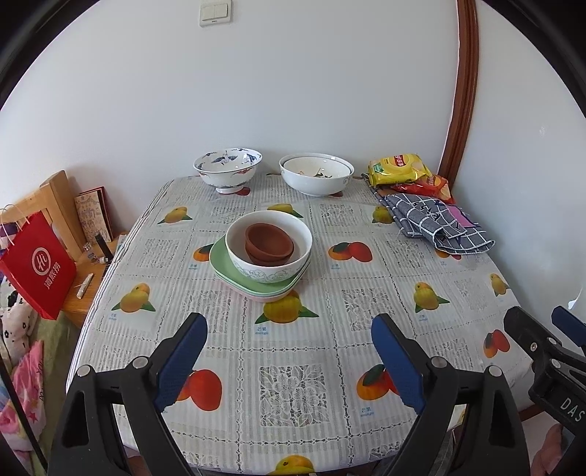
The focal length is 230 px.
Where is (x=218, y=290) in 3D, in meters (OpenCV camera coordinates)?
(-0.111, 0.055, 0.336)

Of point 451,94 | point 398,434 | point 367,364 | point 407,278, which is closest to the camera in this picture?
point 398,434

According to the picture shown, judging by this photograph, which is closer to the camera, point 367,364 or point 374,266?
point 367,364

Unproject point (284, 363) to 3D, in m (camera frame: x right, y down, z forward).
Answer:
(-0.006, 0.134, 0.257)

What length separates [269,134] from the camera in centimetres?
59.4

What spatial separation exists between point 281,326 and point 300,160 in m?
0.491

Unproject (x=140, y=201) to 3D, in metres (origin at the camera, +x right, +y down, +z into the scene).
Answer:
(-0.537, -0.193, 0.669)

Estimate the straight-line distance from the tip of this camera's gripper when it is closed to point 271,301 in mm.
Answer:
201

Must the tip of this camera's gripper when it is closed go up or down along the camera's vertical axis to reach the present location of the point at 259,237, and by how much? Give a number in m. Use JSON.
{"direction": "up", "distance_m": 0.061}

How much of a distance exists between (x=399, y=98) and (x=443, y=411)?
785 millimetres

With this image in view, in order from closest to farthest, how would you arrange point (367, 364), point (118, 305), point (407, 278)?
point (367, 364)
point (118, 305)
point (407, 278)

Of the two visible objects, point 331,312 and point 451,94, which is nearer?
point 331,312

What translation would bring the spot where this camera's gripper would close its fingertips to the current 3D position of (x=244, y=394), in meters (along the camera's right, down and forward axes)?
(-0.052, 0.129, 0.094)

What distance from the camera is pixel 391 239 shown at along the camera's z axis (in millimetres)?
445

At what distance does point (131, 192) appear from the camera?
0.639 metres

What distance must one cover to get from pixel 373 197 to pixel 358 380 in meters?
0.477

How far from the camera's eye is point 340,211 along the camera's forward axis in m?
0.505

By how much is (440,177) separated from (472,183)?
174 mm

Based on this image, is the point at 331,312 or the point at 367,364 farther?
the point at 331,312

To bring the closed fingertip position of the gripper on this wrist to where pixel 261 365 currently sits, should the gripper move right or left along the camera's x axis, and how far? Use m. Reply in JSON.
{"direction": "left", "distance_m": 0.034}

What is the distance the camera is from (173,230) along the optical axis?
43.6 centimetres

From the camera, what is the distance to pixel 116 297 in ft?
0.992

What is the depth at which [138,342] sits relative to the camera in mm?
253

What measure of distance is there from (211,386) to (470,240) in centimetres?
59.9

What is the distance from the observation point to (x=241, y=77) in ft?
1.543

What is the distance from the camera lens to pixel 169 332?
0.896 feet

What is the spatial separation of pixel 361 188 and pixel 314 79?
0.354 m
